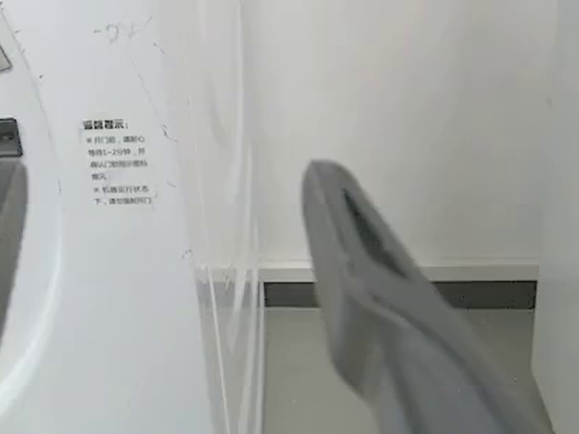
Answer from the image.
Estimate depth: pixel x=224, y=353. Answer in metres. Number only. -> 0.474
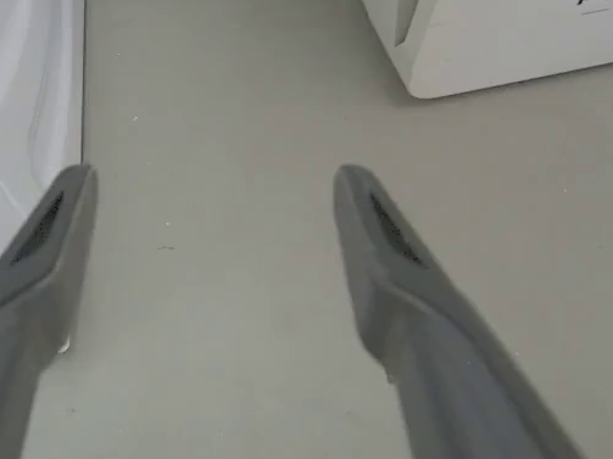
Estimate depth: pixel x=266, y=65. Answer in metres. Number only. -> 0.592
